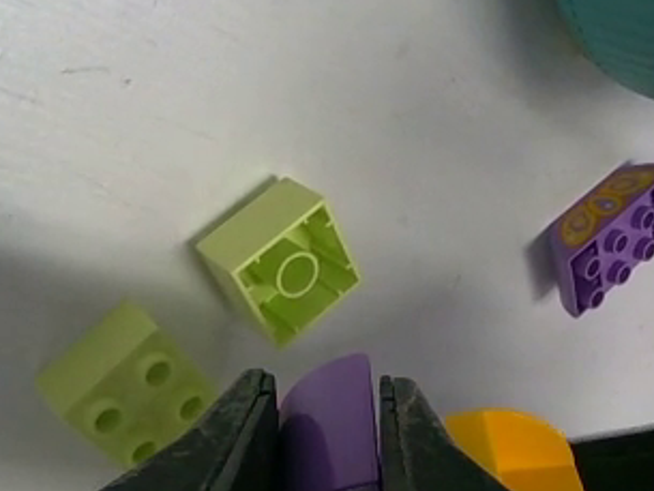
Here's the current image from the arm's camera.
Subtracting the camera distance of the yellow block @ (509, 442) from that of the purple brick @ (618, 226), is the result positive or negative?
positive
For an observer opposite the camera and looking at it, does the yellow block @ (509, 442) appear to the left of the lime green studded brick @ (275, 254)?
yes
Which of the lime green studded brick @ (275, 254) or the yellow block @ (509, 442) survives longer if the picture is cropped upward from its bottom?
the lime green studded brick
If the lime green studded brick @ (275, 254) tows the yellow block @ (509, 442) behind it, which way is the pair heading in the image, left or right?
left
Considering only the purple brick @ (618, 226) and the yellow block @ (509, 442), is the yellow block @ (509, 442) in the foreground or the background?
the foreground
